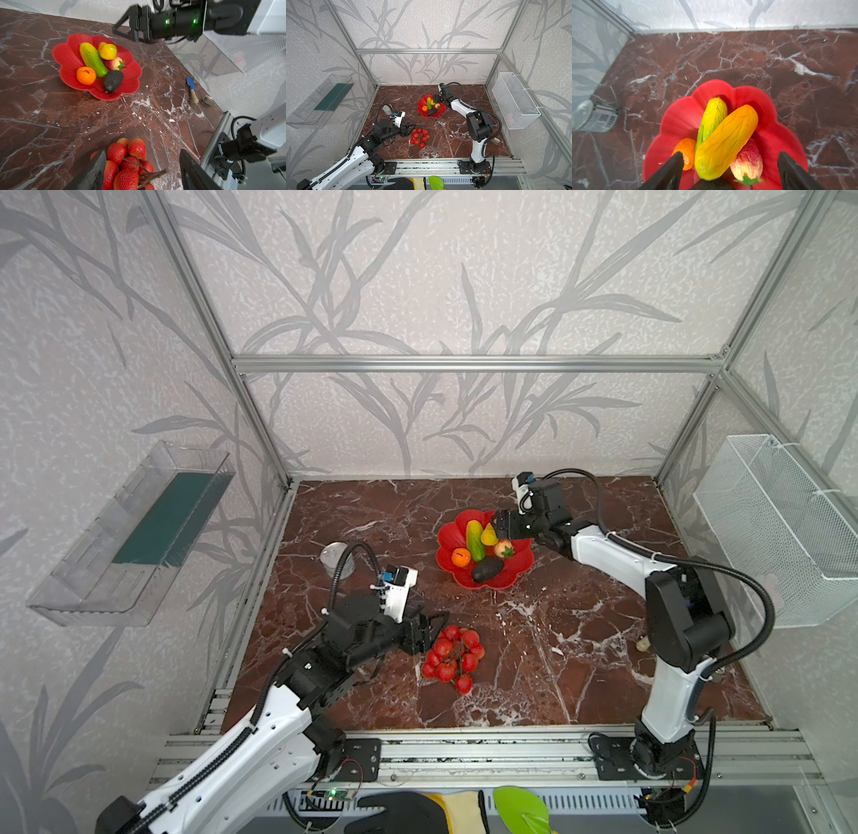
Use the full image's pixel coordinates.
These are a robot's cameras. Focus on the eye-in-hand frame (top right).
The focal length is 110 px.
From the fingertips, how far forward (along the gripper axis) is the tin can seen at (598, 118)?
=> 0.179 metres.
